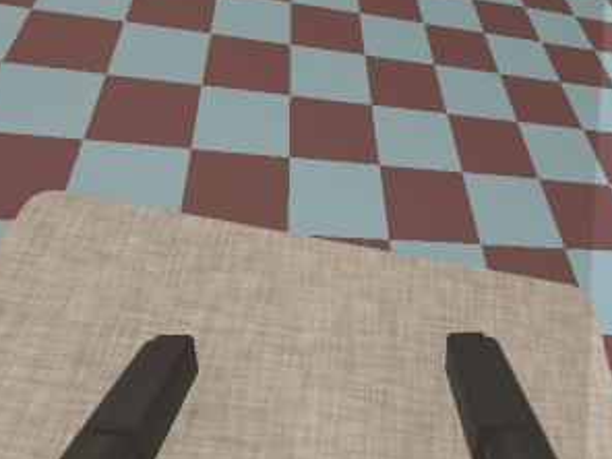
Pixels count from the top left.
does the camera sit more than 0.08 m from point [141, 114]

Yes.

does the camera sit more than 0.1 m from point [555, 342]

Yes.

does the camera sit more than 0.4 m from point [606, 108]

No.

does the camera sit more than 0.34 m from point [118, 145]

No.

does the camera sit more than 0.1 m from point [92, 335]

Yes.

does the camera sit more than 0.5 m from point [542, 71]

No.

